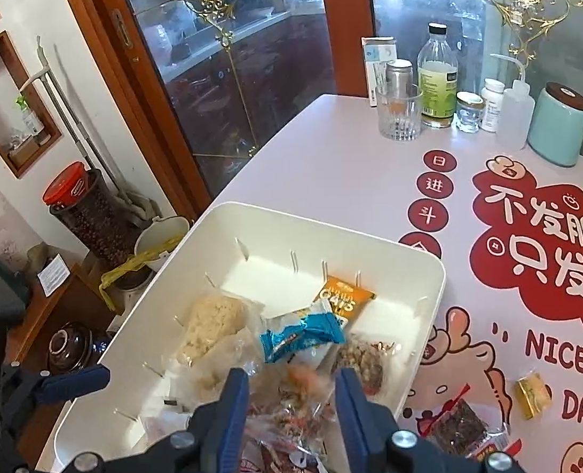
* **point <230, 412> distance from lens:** 3.3 in.
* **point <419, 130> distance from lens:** 20.6 in.
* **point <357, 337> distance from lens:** 11.7 in.
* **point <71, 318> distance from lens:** 40.8 in.
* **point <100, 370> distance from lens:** 6.9 in.
